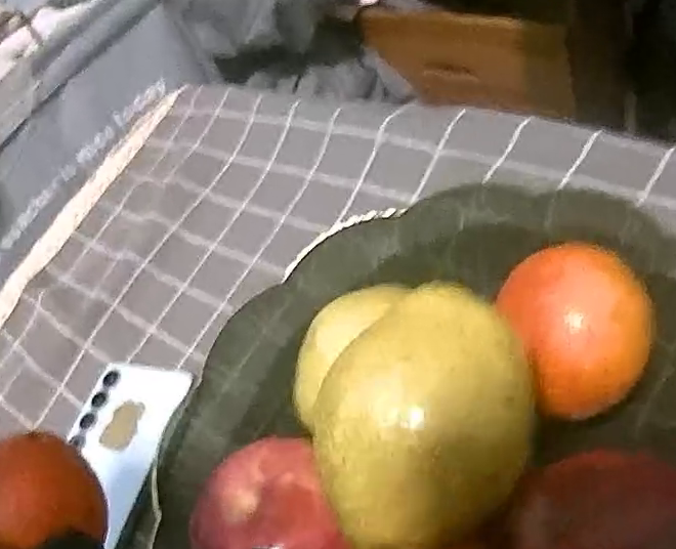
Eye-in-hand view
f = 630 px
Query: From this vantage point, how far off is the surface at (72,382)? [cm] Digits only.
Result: 38.2
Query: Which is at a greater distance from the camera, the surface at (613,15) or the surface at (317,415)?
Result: surface at (613,15)
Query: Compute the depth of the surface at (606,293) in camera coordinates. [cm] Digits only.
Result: 20.3
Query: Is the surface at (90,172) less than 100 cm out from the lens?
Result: yes
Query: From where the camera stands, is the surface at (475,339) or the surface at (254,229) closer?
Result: surface at (475,339)
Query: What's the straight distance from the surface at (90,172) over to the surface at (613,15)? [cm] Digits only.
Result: 61.1
